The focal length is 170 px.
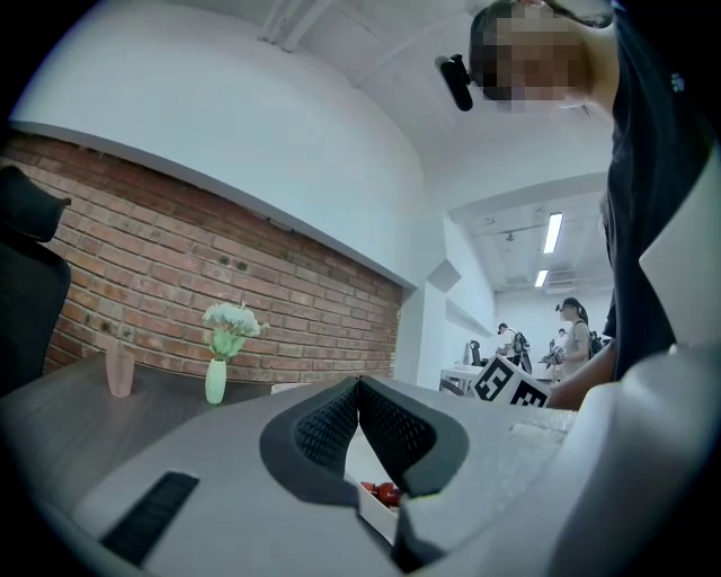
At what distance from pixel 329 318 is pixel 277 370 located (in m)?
0.347

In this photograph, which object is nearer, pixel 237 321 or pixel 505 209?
pixel 237 321

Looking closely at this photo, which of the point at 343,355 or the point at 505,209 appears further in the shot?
the point at 505,209

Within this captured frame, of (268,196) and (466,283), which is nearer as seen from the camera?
(268,196)

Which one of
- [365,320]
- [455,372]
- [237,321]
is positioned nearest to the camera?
[237,321]

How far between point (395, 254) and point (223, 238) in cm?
92.6

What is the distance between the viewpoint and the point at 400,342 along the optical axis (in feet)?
3.984

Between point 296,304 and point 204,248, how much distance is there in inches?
17.49

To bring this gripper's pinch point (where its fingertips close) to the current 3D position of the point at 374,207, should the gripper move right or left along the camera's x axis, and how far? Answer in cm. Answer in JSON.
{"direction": "right", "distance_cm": 7.8}

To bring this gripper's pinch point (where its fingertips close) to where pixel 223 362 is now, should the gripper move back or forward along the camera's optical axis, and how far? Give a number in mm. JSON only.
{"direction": "forward", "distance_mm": 275}

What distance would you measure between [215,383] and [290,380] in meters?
0.372

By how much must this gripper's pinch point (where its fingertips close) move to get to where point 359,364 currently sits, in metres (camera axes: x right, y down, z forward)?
(-0.010, 0.391, 0.859)

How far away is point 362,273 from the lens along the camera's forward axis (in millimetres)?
1042

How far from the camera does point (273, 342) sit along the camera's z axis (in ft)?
2.156

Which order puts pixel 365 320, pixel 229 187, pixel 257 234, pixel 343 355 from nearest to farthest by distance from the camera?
pixel 229 187 < pixel 257 234 < pixel 343 355 < pixel 365 320

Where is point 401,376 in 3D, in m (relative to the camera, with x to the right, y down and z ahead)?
(0.295, 0.622, 1.127)

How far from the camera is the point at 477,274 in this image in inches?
109.59

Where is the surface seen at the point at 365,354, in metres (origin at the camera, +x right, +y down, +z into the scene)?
(0.032, 0.394, 1.007)

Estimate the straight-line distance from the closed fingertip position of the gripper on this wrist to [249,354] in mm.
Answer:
682

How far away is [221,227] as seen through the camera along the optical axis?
0.540 m

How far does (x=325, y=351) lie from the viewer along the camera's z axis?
822 mm

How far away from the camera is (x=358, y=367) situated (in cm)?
95.9

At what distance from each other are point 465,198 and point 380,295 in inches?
44.32

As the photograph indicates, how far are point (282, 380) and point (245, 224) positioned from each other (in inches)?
26.88

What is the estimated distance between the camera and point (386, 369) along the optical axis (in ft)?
3.712

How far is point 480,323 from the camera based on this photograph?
272.5 cm

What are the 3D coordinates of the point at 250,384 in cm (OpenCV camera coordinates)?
(-42.9, 37.2, 55.2)
